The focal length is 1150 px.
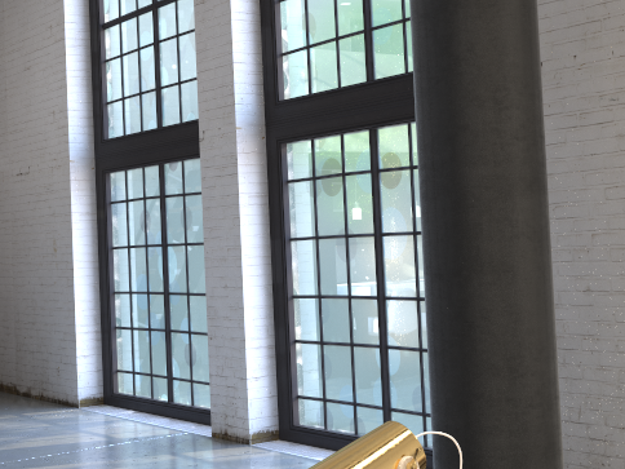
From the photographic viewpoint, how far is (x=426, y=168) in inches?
181

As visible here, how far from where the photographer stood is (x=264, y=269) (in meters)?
8.60

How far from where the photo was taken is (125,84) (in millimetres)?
10669

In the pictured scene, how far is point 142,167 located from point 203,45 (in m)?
1.85

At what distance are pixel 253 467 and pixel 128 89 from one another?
4.34 m

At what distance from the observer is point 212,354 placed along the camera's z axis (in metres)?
8.89

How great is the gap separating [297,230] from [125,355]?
311cm

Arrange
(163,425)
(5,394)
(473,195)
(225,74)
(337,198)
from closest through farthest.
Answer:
(473,195) → (337,198) → (225,74) → (163,425) → (5,394)

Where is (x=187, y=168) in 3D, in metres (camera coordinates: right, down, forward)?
(-1.06, -0.56, 9.76)

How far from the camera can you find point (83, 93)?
11.1 metres

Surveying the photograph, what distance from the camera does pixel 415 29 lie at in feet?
15.2

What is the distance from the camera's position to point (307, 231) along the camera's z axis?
8344mm

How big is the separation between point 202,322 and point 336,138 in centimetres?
241

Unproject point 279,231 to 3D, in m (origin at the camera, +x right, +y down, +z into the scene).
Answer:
(-0.24, -0.02, 8.54)

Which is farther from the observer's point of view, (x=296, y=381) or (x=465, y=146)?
(x=296, y=381)

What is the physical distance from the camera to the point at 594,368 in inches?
227

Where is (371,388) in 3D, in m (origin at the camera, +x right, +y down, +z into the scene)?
(0.40, 1.04, 7.80)

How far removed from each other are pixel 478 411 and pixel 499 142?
1049 millimetres

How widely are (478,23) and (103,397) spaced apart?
754 cm

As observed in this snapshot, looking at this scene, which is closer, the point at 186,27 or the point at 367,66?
the point at 367,66

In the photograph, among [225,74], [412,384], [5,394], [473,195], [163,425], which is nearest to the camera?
[473,195]

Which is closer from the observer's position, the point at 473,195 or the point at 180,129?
the point at 473,195

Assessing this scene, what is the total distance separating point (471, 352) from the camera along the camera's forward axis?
447 cm
